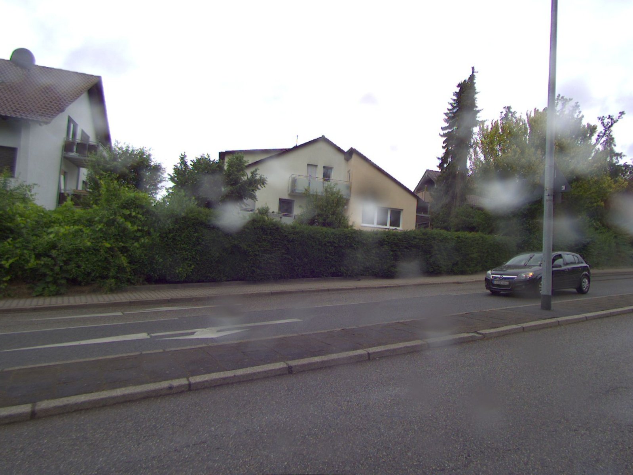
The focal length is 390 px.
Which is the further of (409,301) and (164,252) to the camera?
(164,252)

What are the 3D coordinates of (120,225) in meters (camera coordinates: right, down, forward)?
(-6.39, -0.37, 12.50)

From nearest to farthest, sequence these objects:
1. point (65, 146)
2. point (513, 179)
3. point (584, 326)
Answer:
point (584, 326) < point (65, 146) < point (513, 179)

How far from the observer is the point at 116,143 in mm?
15519

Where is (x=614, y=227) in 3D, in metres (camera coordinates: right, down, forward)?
(24.45, -0.80, 32.56)

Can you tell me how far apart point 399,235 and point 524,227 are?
11031 millimetres

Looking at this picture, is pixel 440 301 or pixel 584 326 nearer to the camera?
pixel 584 326

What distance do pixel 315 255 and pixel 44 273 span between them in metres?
9.43

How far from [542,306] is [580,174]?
935 inches

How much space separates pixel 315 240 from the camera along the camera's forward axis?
16.4 metres

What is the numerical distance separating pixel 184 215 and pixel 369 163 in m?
18.3

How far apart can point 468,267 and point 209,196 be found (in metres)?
15.5

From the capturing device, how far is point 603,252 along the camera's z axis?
3126 centimetres

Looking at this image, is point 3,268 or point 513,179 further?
point 513,179

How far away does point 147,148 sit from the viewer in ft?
54.5

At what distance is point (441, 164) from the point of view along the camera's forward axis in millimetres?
33526

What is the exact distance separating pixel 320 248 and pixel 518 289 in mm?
7520

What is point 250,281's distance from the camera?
14859 millimetres

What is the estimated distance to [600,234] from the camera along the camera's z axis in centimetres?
3078

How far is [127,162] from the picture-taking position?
16.0 m

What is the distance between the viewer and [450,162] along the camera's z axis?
30483mm

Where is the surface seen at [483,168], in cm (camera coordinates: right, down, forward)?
(1213, -479, 2863)

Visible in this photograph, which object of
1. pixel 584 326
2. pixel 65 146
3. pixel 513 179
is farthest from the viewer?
pixel 513 179
